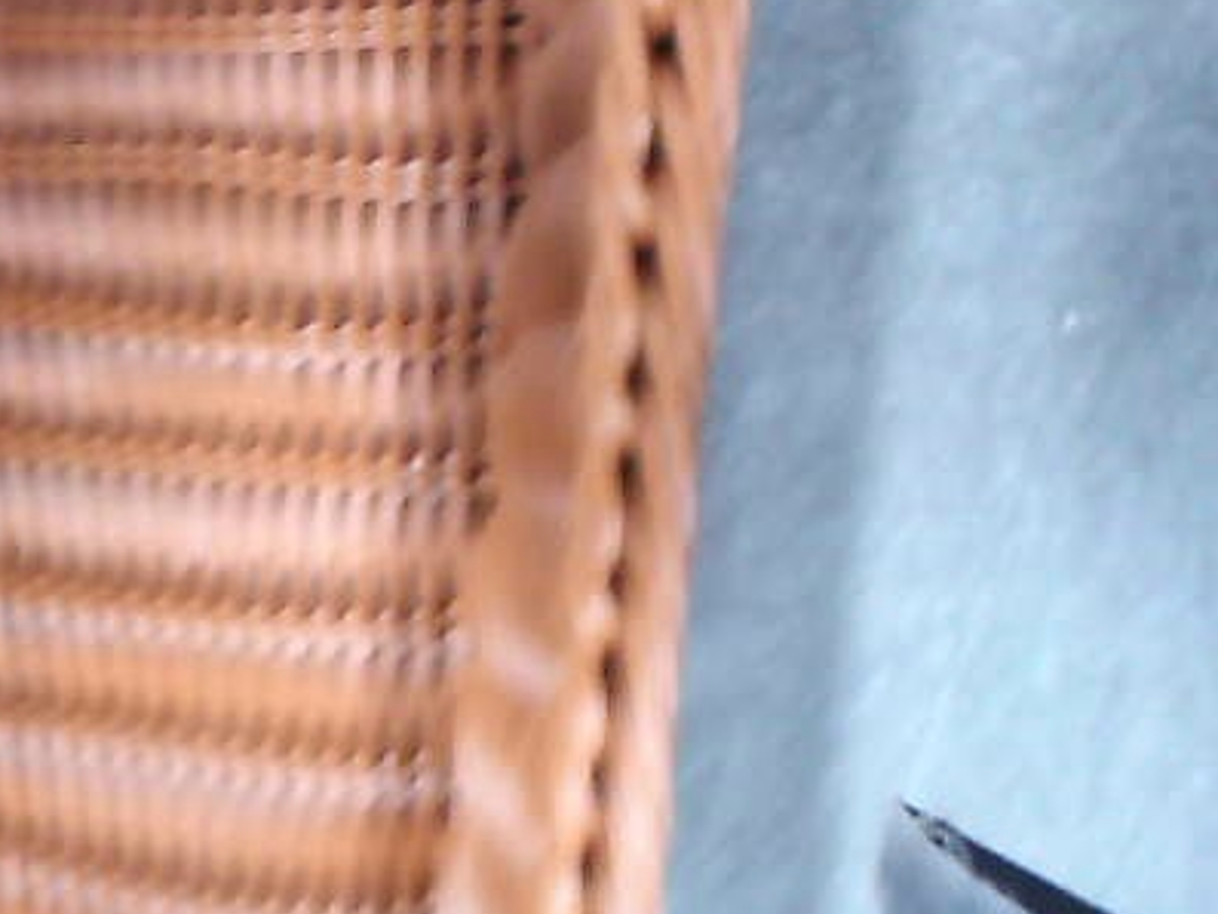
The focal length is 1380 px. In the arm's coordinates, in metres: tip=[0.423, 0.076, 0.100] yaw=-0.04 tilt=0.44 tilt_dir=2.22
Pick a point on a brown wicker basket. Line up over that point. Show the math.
Brown wicker basket: at (78, 311)
Where the gripper would land: (516, 766)
Gap right in the image ≈ -0.082 m
Gap up in the image ≈ 0.063 m
Image right, in the arm's axes = (cos(yaw), sin(yaw)) = (cos(-0.04), sin(-0.04)) = (0.999, -0.040)
Image up, in the arm's axes = (-sin(yaw), cos(yaw)) = (0.040, 0.999)
Move = gap right × image right + gap up × image up = -0.082 × (0.999, -0.040) + 0.063 × (0.040, 0.999) = (-0.079, 0.066) m
New position = tip + move = (0.423, 0.076) + (-0.079, 0.066) = (0.344, 0.142) m
Distance to move = √((-0.079)² + 0.066²) = 0.103 m
Already lined up (within 0.02 m)? 0.103 ≥ 0.02, so no
